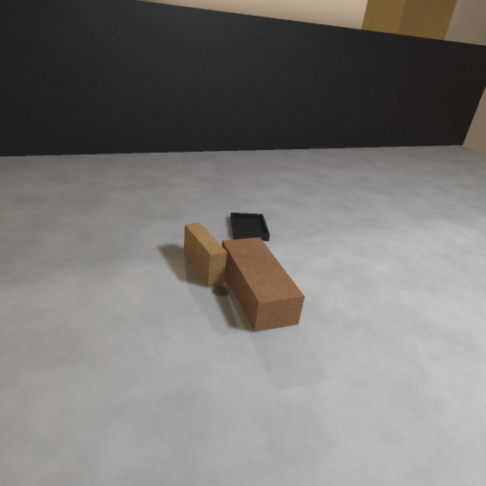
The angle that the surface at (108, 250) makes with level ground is 0°.
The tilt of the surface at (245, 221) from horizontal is 2°.
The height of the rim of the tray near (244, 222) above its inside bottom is 0.8 centimeters.
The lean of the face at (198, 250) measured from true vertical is 0°.
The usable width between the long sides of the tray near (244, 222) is 5.1 centimeters.
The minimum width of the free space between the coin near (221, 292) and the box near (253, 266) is 0.5 centimeters.
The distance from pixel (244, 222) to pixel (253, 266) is 20.6 centimeters.
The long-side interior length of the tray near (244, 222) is 7.1 centimeters.
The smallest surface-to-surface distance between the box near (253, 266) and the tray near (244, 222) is 6.7 centimeters.
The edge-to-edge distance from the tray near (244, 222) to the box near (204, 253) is 7.2 centimeters.
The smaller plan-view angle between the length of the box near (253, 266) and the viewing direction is 23°.
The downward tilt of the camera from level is 30°.
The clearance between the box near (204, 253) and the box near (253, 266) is 0.7 centimeters.
